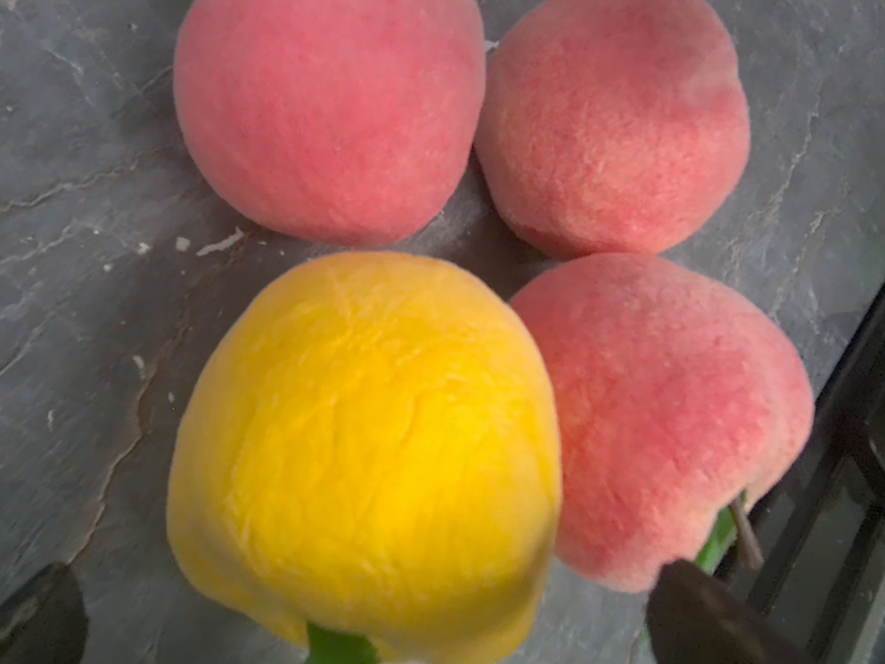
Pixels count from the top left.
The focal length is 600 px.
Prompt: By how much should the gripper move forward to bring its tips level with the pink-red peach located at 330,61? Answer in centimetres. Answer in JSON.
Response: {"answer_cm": 5.3}

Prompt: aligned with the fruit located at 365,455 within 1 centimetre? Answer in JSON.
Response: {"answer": false}

